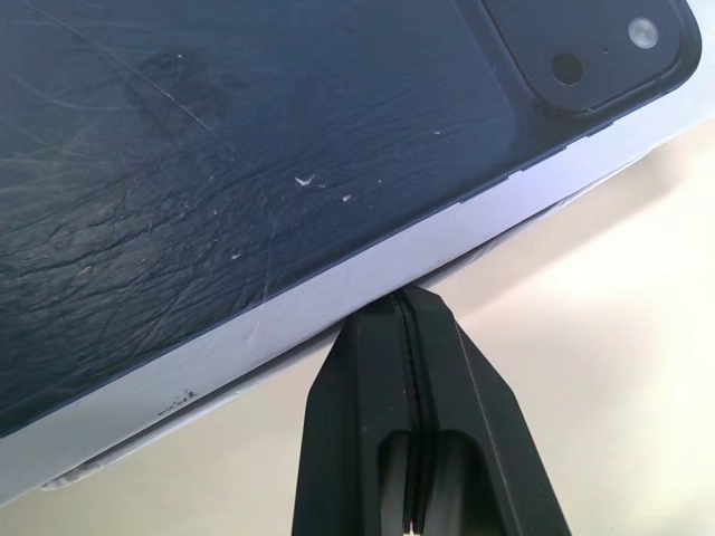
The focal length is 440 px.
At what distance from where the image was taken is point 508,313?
13.0 centimetres

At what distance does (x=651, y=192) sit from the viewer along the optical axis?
141mm

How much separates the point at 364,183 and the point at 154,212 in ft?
0.124

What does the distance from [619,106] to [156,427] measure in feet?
0.371

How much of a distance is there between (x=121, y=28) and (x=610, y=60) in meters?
0.100

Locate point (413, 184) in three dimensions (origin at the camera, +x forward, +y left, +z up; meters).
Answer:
(0.086, -0.012, 0.016)

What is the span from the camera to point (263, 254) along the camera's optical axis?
0.258 ft

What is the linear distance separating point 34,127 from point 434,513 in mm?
89

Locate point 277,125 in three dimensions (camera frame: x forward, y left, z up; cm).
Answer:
(8.2, 1.4, 2.6)

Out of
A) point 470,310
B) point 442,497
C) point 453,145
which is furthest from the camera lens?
point 470,310

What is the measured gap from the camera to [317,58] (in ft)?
0.276

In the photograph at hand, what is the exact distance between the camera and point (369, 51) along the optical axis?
0.086m

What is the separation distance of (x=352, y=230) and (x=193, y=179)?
3.0 cm

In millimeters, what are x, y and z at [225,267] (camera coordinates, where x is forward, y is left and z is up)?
(77, 22, 0)

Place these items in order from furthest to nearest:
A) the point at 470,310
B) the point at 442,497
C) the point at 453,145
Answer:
the point at 470,310 > the point at 453,145 > the point at 442,497

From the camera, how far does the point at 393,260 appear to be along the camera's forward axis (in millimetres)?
81

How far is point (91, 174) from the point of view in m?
0.074

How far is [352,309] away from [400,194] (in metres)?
0.024

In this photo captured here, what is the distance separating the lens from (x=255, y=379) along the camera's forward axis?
80mm

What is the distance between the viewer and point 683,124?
9.7cm

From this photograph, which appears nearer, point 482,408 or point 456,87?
point 482,408

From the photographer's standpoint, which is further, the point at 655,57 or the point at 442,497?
the point at 655,57
